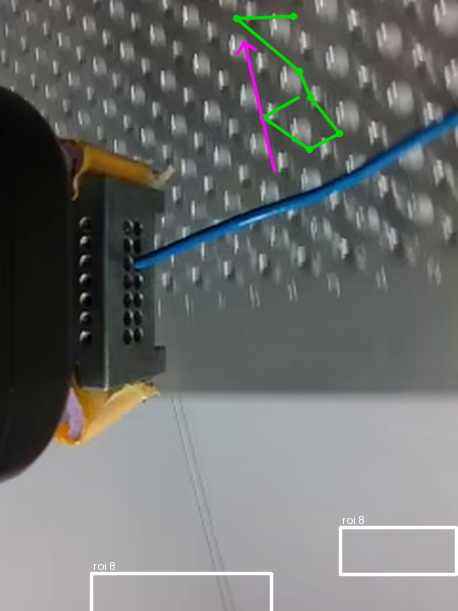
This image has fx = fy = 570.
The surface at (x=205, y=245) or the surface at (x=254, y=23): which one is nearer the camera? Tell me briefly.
The surface at (x=254, y=23), by the look of it.
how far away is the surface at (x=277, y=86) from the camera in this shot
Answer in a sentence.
Its depth is about 8.8in.
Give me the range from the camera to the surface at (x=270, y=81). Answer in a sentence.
Its depth is about 8.9in.
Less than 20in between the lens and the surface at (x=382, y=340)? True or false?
true
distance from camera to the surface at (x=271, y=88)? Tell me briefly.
Somewhere near 8.9in.
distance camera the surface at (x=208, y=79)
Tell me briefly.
Approximately 9.5in.
